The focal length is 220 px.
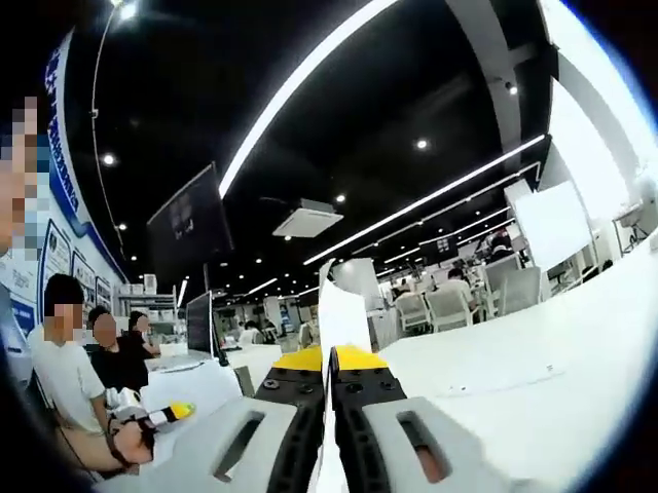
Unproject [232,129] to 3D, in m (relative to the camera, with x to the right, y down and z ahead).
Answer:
(-1.050, -1.302, 1.926)

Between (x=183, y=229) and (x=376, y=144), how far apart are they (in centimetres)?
258.5

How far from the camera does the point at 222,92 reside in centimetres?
146.1

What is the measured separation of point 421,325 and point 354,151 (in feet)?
9.58

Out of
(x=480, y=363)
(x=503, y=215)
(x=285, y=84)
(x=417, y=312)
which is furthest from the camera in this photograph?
(x=503, y=215)

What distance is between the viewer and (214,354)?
618 mm

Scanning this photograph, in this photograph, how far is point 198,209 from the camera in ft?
2.35

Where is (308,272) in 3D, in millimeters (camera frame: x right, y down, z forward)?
(-533, 608, 5612)

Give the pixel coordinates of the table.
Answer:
[535, 348]

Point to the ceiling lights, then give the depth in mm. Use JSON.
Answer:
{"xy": [297, 77], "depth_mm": 1225}

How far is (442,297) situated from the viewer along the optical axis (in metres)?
2.15

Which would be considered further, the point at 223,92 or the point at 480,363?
the point at 223,92

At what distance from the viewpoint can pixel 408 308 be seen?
335.0 centimetres

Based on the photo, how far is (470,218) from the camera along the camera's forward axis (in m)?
5.36

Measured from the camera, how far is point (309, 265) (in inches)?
223.06

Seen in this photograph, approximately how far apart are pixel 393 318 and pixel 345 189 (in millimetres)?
2282

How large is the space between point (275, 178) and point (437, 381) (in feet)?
9.74

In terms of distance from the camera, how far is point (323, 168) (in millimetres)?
2912

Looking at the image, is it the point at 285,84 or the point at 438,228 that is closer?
the point at 285,84
